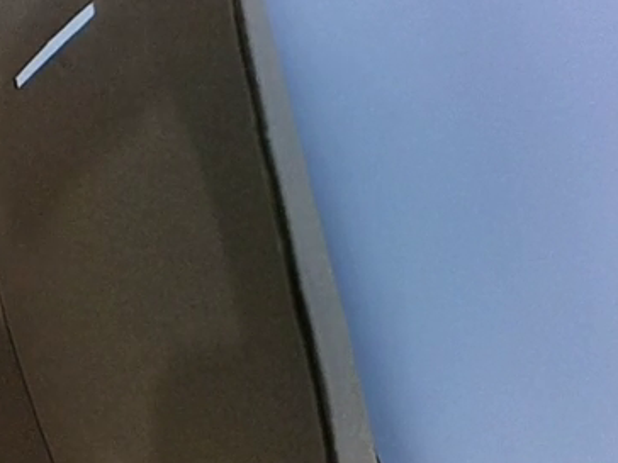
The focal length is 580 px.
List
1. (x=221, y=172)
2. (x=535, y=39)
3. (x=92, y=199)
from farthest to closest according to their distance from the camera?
(x=535, y=39), (x=92, y=199), (x=221, y=172)

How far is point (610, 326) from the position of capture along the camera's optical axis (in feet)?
1.119

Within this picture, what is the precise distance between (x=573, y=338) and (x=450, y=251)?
0.103 meters

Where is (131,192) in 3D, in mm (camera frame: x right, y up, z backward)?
(-47, 10, -149)

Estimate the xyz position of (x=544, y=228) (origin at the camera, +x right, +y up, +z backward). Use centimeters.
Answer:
(15.0, 0.2, -35.0)

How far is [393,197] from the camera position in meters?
0.400

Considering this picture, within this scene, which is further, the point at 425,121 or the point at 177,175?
the point at 425,121

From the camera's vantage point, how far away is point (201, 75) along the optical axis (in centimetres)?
12.8

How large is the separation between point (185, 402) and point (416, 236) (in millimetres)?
275

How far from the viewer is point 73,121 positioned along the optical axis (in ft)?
0.531

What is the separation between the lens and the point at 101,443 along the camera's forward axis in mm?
181

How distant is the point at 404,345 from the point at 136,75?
33.0 centimetres

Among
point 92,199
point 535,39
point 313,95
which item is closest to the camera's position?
point 92,199

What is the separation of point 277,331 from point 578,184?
0.899ft

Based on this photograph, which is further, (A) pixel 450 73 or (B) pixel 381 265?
(B) pixel 381 265

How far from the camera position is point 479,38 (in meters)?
0.340

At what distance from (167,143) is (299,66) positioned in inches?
11.42

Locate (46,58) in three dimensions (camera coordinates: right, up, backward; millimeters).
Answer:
(-84, 55, -168)

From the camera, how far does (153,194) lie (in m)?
0.144

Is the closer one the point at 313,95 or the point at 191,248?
the point at 191,248

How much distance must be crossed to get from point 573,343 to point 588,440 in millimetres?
79

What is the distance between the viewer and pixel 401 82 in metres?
0.375

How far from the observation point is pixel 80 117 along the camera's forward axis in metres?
0.160
